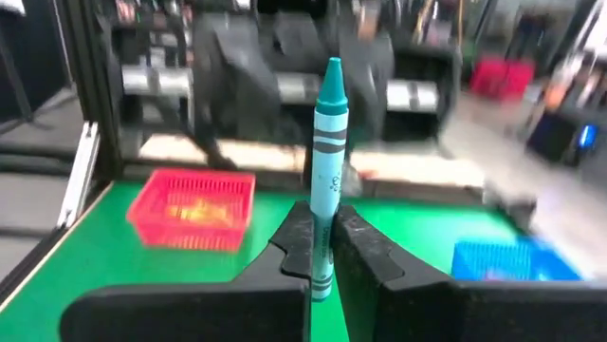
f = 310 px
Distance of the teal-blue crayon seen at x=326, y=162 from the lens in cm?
8.3 cm.
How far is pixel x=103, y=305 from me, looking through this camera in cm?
3.3 cm.
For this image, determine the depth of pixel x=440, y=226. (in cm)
53.7 cm.
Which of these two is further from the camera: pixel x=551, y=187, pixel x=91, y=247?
Pixel x=551, y=187.
